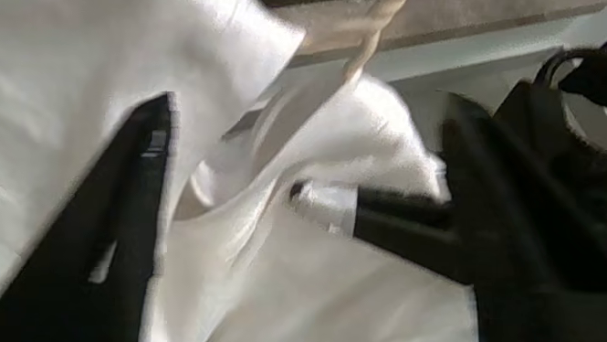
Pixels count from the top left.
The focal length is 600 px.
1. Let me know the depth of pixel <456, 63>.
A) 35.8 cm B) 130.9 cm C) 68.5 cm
B)
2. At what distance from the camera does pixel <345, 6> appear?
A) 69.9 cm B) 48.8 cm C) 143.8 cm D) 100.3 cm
D)
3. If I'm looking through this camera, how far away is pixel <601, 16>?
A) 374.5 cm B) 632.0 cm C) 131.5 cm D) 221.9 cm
C)
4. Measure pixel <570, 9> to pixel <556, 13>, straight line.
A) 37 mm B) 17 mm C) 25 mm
A)
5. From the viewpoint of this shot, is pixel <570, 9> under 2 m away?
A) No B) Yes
B)
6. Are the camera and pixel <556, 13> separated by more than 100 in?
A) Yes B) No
B)
